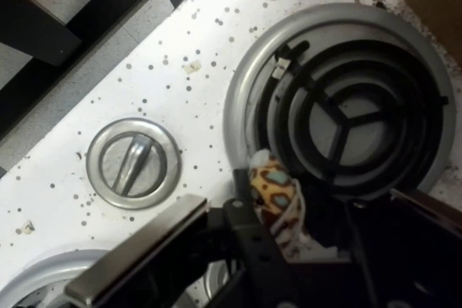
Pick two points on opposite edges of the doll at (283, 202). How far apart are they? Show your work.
Physical size ≈ 2.1 cm
Edges: (255, 209), (304, 198)
Apparent size = √((304 − 255)² + (209 − 198)²) = 50 px
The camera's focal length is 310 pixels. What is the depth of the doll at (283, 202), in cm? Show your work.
Depth = focal length × physical size / apparent size = 310 × 2.1 / 50 = 13.0 cm
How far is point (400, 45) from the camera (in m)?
0.170
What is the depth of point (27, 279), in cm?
18.0
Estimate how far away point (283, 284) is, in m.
0.082
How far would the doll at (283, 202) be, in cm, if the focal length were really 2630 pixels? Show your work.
Depth = focal length × physical size / apparent size = 2630 × 2.1 / 50 = 110.5 cm
